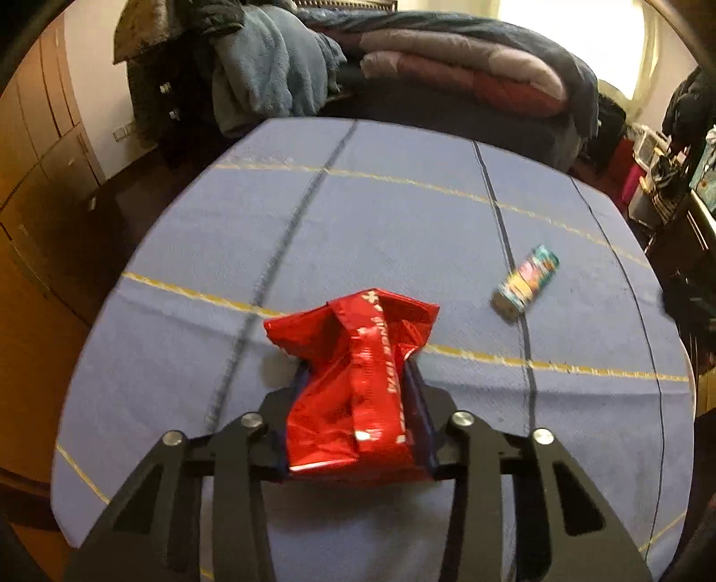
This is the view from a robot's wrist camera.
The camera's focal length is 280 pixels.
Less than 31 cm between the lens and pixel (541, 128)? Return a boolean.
False
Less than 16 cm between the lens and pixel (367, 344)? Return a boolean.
True
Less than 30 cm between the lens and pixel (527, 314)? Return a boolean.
True
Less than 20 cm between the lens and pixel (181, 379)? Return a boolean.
True
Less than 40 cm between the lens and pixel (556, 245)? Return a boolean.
True
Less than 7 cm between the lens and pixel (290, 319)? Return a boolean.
False
